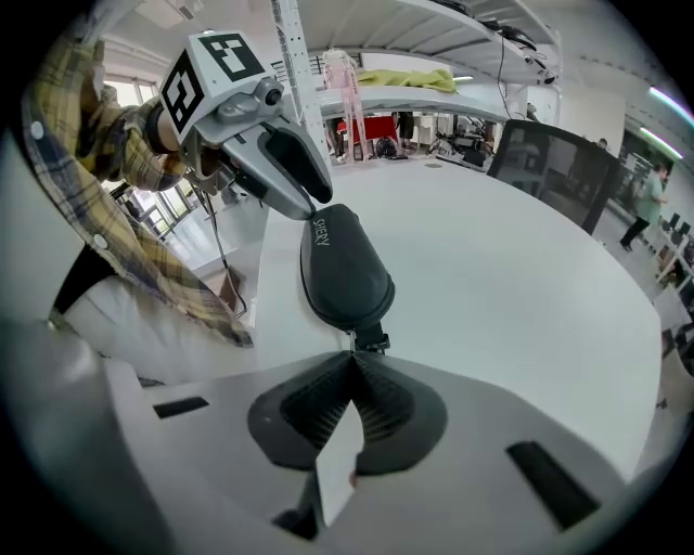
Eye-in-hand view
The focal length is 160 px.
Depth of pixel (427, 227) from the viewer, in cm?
22.7 cm, roughly.

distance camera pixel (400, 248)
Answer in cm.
Approximately 20.6 cm.

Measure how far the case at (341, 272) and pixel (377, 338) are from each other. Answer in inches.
Roughly 2.4 in in a straight line.

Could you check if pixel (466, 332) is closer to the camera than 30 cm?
Yes

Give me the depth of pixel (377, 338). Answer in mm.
I'd say 127 mm.

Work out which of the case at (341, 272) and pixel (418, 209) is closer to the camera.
The nearer one is the case at (341, 272).

